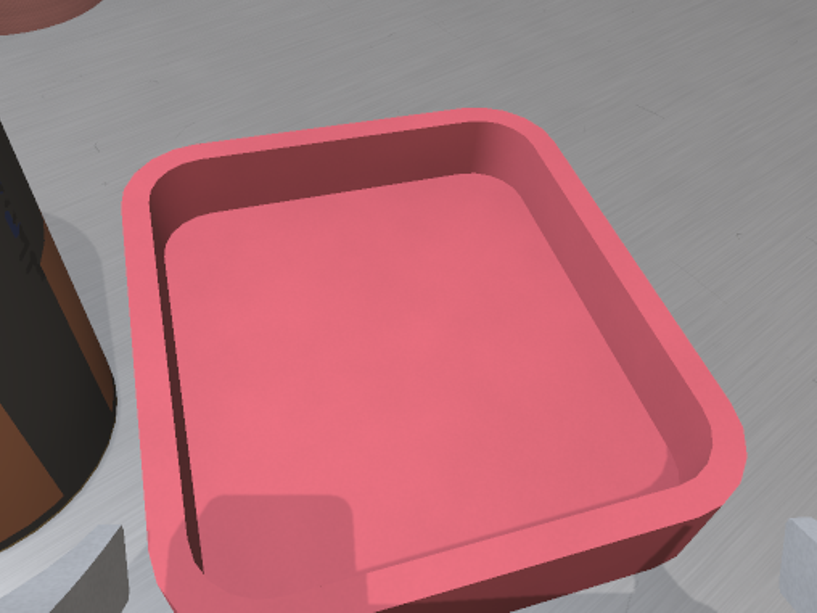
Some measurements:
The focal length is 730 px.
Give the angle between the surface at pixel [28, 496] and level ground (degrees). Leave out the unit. 90
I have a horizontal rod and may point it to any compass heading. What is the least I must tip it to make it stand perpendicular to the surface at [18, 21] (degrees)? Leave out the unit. 0
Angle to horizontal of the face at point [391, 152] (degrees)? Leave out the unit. 90
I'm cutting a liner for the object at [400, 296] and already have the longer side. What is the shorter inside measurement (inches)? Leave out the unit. 4.6
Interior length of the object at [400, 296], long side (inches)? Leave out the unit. 5.2
